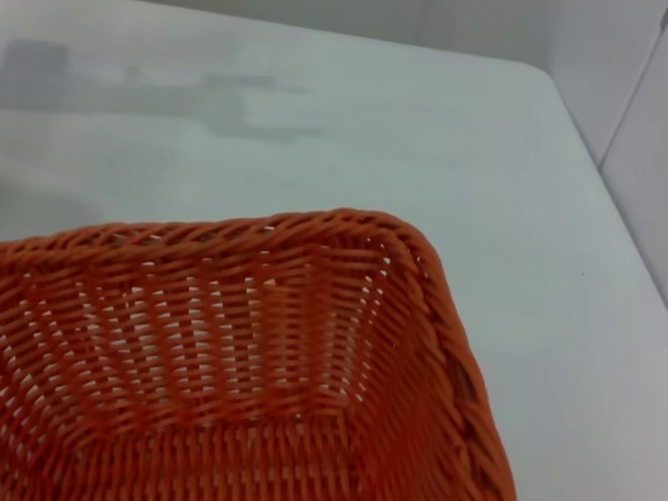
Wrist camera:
Input: is the camera less than 70 centimetres away from the spot at x=312, y=438
Output: yes
Input: Out of the spot at x=101, y=102 and the spot at x=384, y=441, which one is the farther away?
Output: the spot at x=101, y=102
Input: For this image, determine the depth of the spot at x=622, y=309. Roughly is fine. Don't use digits.
Output: forty-eight centimetres
Input: How far off is the spot at x=101, y=102 from the spot at x=60, y=85? Roughly is fine. Don't use digits.
Output: four centimetres
Input: How far away from the viewer does the spot at x=533, y=248 sit? Roughly is fine. Don't use digits.
Output: fifty-one centimetres
